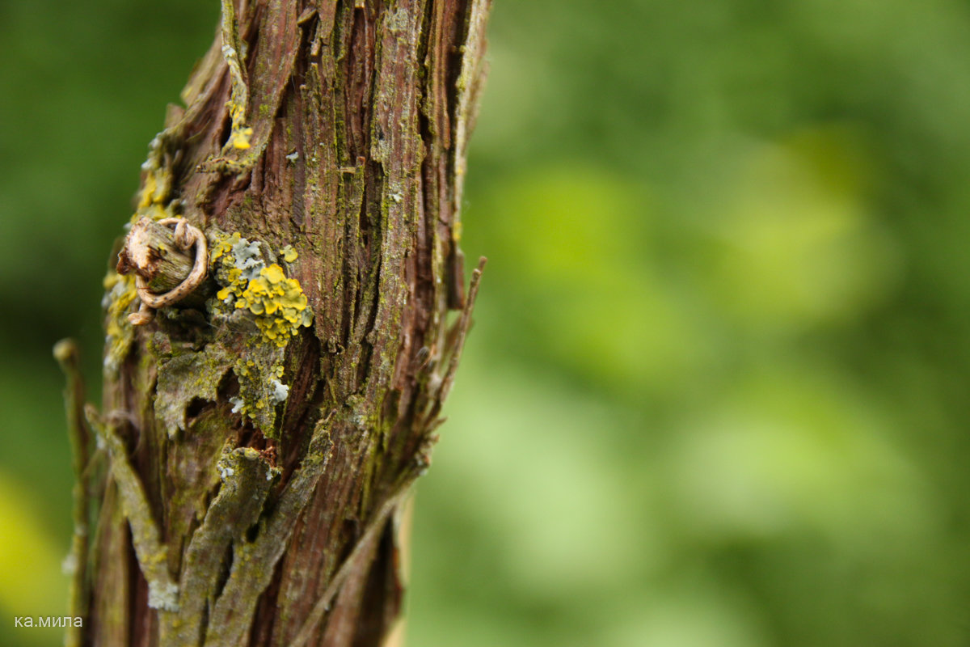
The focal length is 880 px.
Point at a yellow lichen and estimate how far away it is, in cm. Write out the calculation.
Position in the image: (260, 288)
Edges: (217, 242), (297, 331)
Size in pixels = sqrt((297 - 217)^2 + (331 - 242)^2) = 120 px
True size: about 1.9 cm
Distance from the camera = focal length * true size / size in pixels = 880 * 1.9 / 120 = 13.9 cm
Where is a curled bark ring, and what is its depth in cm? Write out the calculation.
Position in the image: (187, 285)
Edges: (140, 325), (200, 230)
Size in pixels = sqrt((200 - 140)^2 + (325 - 230)^2) = 112 px
True size: about 1.8 cm
Distance from the camera = focal length * true size / size in pixels = 880 * 1.8 / 112 = 14.1 cm
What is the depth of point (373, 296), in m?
0.147
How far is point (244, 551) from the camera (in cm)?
14.8
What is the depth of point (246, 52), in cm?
14.7
